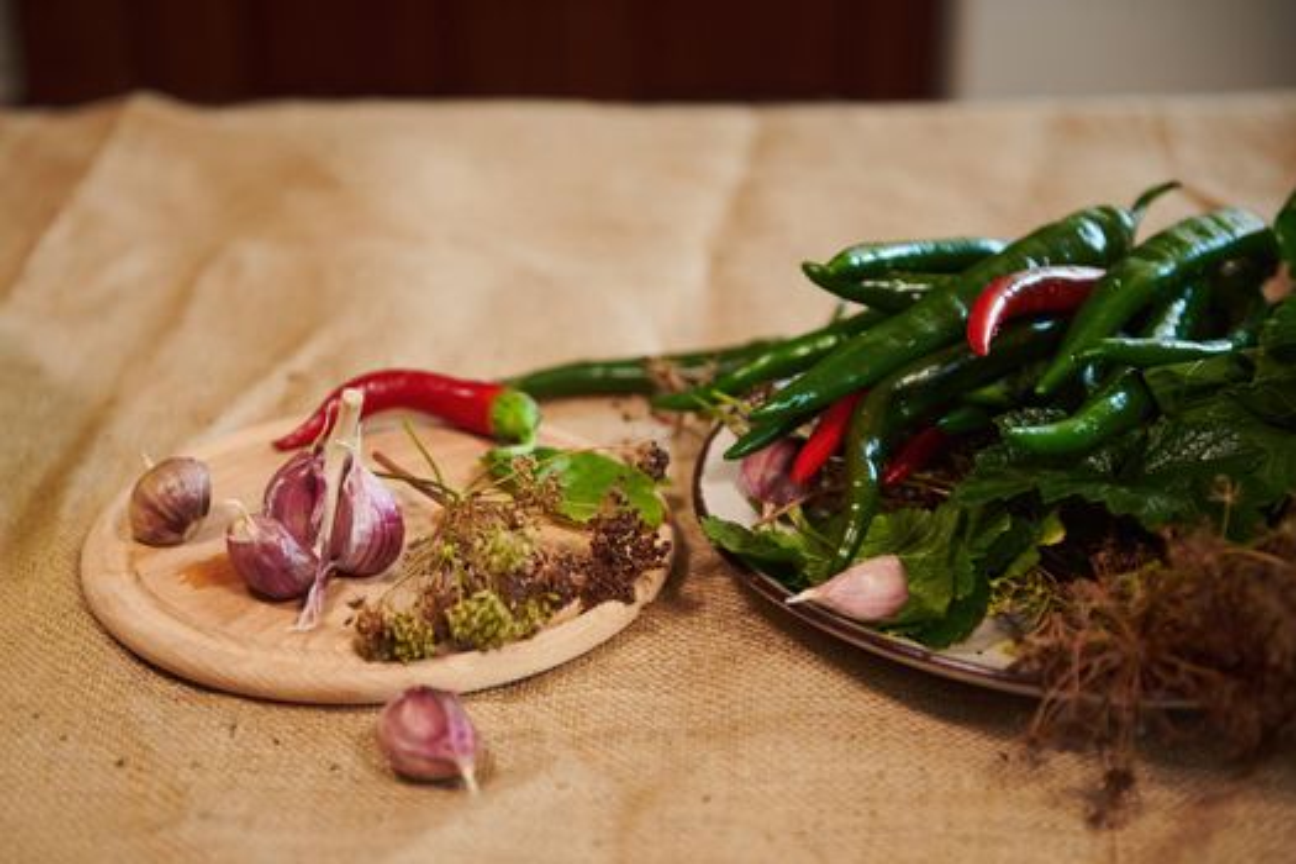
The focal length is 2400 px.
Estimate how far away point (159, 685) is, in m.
0.734
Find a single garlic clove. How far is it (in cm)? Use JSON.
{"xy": [862, 591], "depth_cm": 71.4}
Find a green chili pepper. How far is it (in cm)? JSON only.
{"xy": [951, 309], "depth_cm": 79.8}
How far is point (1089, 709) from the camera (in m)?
0.679
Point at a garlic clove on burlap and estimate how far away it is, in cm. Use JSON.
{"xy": [428, 736], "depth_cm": 68.1}
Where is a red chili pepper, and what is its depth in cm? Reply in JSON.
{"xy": [430, 401], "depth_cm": 87.4}
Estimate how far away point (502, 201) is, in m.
1.130
